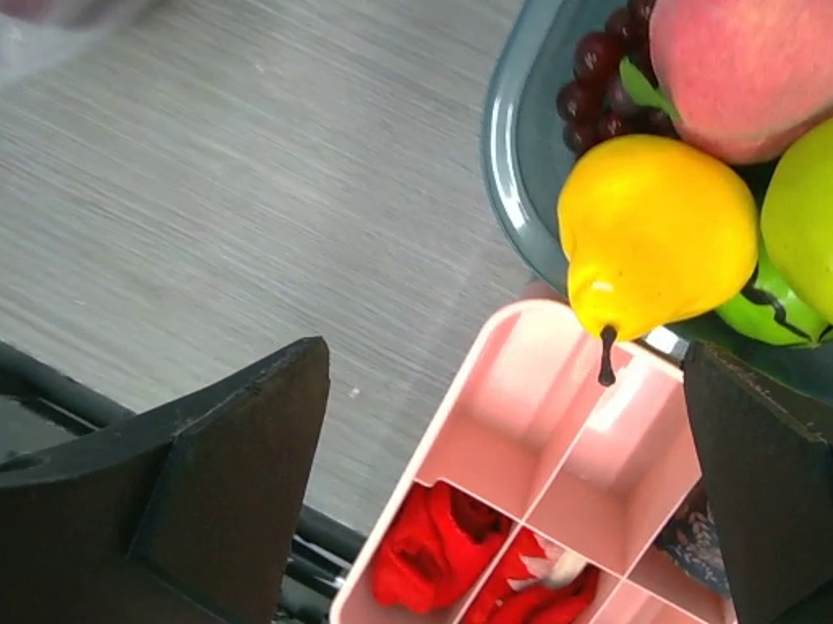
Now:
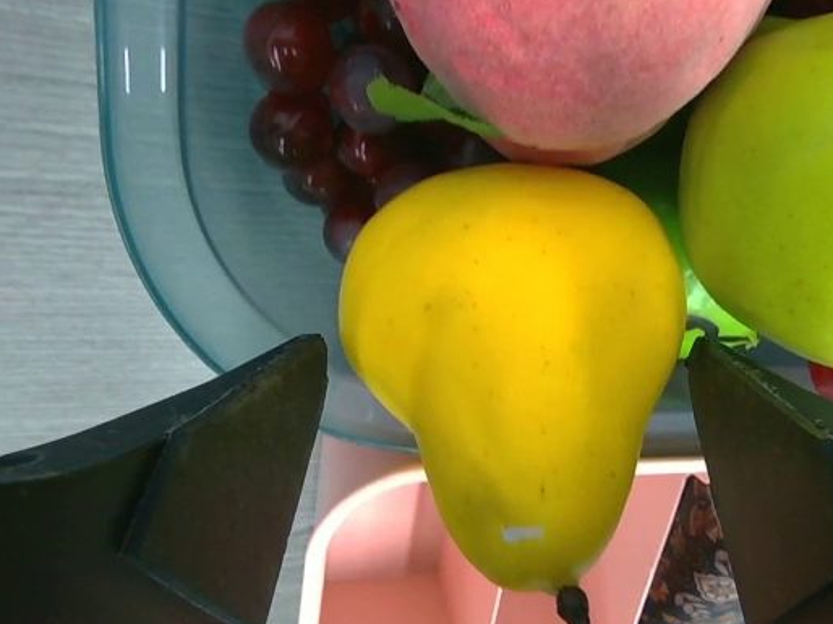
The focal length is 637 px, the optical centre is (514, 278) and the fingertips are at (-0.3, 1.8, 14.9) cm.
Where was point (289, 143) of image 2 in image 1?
[576, 107]
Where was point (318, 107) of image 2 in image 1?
[597, 95]
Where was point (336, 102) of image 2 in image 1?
[608, 95]
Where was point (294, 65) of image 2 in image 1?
[595, 65]
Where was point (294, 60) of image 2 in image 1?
[597, 62]
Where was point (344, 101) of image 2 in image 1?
[612, 92]
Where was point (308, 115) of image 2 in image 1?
[591, 96]
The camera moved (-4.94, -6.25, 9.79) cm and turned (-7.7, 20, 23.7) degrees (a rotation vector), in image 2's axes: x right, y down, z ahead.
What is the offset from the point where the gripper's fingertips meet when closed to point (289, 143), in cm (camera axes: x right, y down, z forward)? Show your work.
In image 1: (576, 107)
Lens distortion: small
Corrected for the turn = (576, 107) rotated by (7.7, -20, -23.7) degrees = (252, 39)
Parallax in y = 39 - 143 = -104 px
Pixels from centre = 39 - 278 = -239 px
Depth = (focal length * move down - pixels from centre * move ahead) / parallax = (637 * (-6.25) - (-239) * 9.79) / (-104) = (-3981.25 - (-2339.81)) / (-104) = -1641.44 / (-104) = 15.8 cm
Right of the camera = (x - centre x) * depth / focal length = (289 - 514) * 15.8 / 637 = -5.6 cm
Down from the camera = (y - centre y) * depth / focal length = (143 - 278) * 15.8 / 637 = -3.3 cm
Offset = (right, down, depth) - fingertips = (-5.6, -3.3, 15.8) - (-0.3, 1.8, 14.9) = (-5.3, -5.1, 0.9) cm
Would closing now pinch that exact spot? no
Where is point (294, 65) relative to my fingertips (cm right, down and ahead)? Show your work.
In image 1: (595, 65)
Lens distortion: small
Corrected for the turn = (595, 65) rotated by (7.7, -20, -23.7) degrees = (251, -13)
Parallax in y = -13 - 65 = -78 px
Pixels from centre = -13 - 278 = -291 px
Depth = (focal length * move down - pixels from centre * move ahead) / parallax = (637 * (-6.25) - (-291) * 9.79) / (-78) = (-3981.25 - (-2848.89)) / (-78) = -1132.36 / (-78) = 14.5 cm
Right of the camera = (x - centre x) * depth / focal length = (294 - 514) * 14.5 / 637 = -5.0 cm
Down from the camera = (y - centre y) * depth / focal length = (65 - 278) * 14.5 / 637 = -4.8 cm
Offset = (right, down, depth) - fingertips = (-5.0, -4.8, 14.5) - (-0.3, 1.8, 14.9) = (-4.7, -6.6, -0.4) cm
Would closing now pinch that exact spot? no
